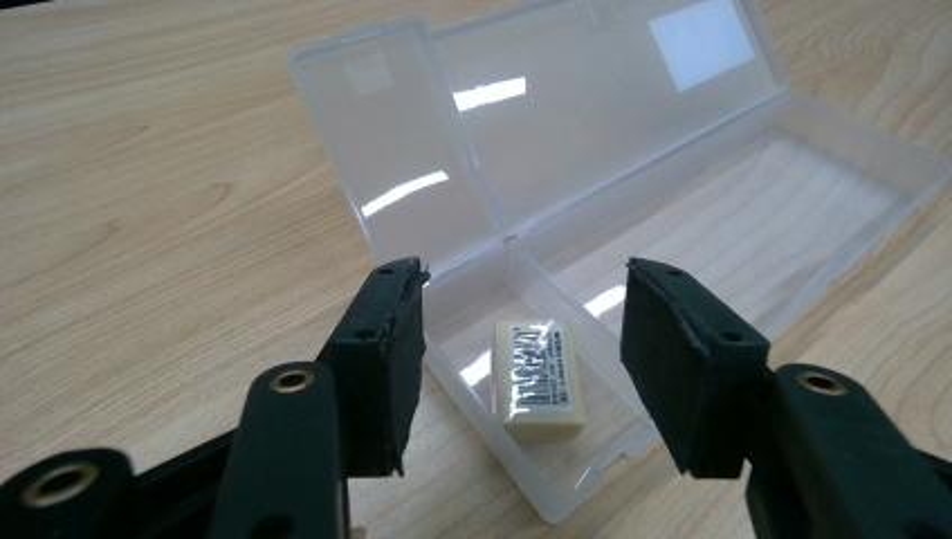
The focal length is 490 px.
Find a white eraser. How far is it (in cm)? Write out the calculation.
Location: (539, 378)
Opposite edges: (535, 322), (541, 439)
Size in the image = √((541 − 535)² + (439 − 322)²) = 117 px
Real size ≈ 3.3 cm
Depth = focal length × real size / size in the image = 490 × 3.3 / 117 = 13.8 cm
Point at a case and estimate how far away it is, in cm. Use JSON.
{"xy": [719, 212], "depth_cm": 20.0}
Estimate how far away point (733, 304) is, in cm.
16.9
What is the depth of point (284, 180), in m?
0.20
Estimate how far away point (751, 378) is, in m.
0.07
